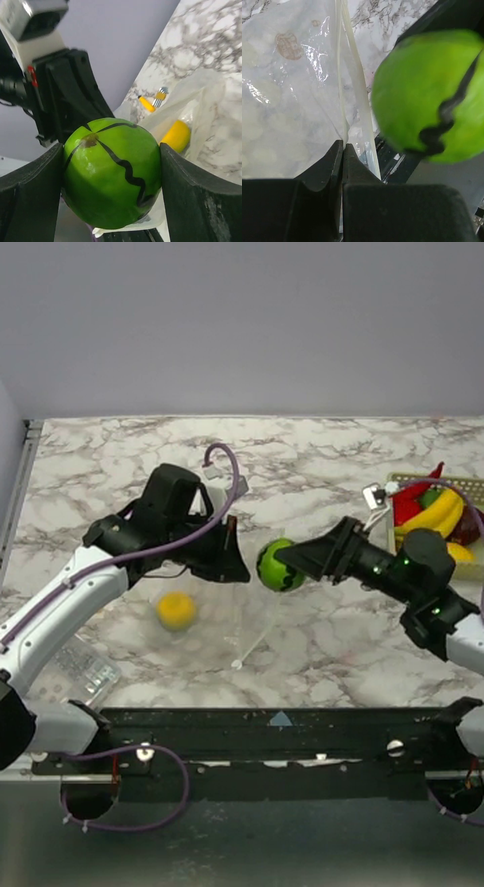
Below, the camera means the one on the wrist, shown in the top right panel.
Q1. Work out how far the zip-top bag at (x=279, y=86) is from the camera's viewpoint.
A1. Approx. 0.298 m.

Q2. Quick one: the spot at (x=243, y=129) nearer the lens than the spot at (x=345, y=166)?
A2. No.

Q3. Please report the distance between the lens and the spot at (x=286, y=34).
A3. Approx. 0.297 m.

Q4. Distance of the spot at (x=256, y=34) from the lens?
A4. Approx. 0.274 m.

Q5. Work out how far the spot at (x=356, y=54) is from the camera's viewpoint.
A5. Approx. 0.357 m.

Q6. For this image, is the spot at (x=311, y=17) less than 0.23 m away from the camera?
A6. No.

Q7. What's the z-distance of the spot at (x=282, y=142) from the camera?
A7. Approx. 0.308 m.

